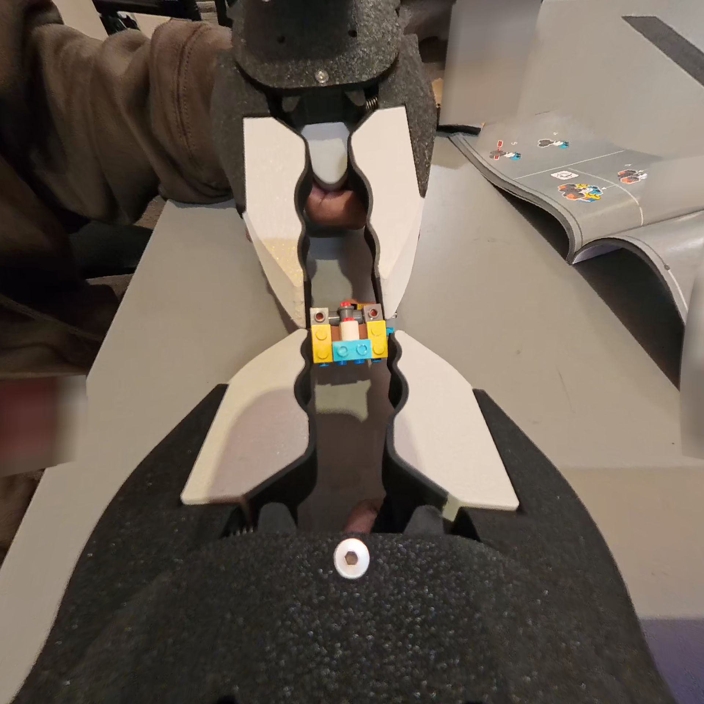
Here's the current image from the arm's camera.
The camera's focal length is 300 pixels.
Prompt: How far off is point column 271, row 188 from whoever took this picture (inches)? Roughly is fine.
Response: Point column 271, row 188 sits about 5in away.

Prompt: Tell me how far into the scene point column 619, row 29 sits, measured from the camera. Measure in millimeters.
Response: Approximately 415mm.

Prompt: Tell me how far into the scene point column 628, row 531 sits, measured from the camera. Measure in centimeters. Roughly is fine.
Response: 14cm.

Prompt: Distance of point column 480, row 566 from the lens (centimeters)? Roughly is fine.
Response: Looks like 5cm.

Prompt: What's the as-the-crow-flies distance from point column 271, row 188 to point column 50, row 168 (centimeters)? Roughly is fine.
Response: ~26cm

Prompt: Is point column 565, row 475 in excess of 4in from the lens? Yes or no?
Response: yes

